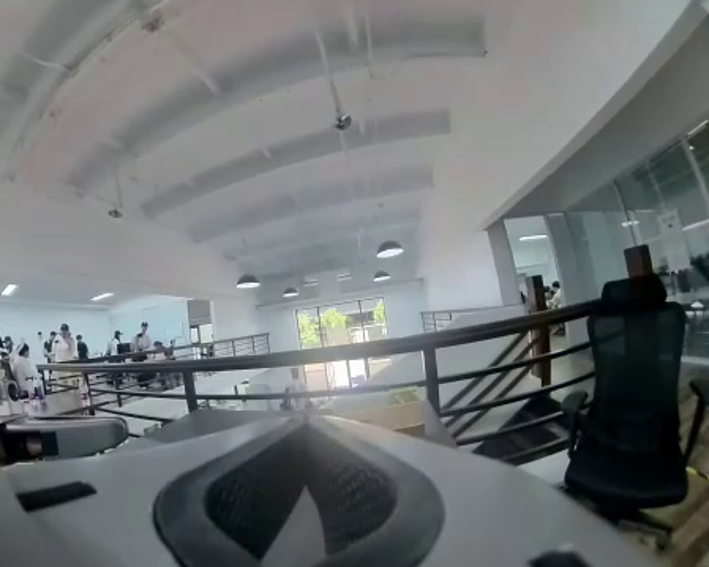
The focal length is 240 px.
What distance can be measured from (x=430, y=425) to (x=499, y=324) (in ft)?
2.160

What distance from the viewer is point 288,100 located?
241.3 centimetres

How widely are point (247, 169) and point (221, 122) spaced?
1.030m

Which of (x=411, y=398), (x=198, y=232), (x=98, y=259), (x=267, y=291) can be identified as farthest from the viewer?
(x=267, y=291)

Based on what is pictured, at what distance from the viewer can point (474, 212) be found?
3.432m

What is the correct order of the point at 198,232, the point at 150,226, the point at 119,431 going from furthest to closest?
the point at 198,232
the point at 150,226
the point at 119,431

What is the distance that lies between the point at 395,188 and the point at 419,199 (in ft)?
3.219

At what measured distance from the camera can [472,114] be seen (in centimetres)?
259.2

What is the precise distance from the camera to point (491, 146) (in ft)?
8.163

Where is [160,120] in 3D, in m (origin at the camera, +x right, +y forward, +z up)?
(-2.138, 1.927, 1.987)

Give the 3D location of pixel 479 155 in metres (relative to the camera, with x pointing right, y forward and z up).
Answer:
(1.635, 2.819, 1.632)

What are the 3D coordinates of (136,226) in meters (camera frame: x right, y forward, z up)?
(-4.134, 3.405, 1.219)

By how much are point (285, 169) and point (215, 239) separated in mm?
2706

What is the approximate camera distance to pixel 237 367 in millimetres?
1155

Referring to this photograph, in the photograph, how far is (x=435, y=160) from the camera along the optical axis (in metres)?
4.228

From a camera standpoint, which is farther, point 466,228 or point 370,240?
point 370,240

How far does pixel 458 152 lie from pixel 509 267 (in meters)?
1.896

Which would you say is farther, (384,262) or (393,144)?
(384,262)

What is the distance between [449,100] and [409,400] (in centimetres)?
370.0

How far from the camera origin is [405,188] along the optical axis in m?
4.708

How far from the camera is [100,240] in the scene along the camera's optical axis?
2692 mm

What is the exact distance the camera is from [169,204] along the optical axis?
3.467 metres

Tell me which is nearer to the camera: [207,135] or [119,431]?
[119,431]
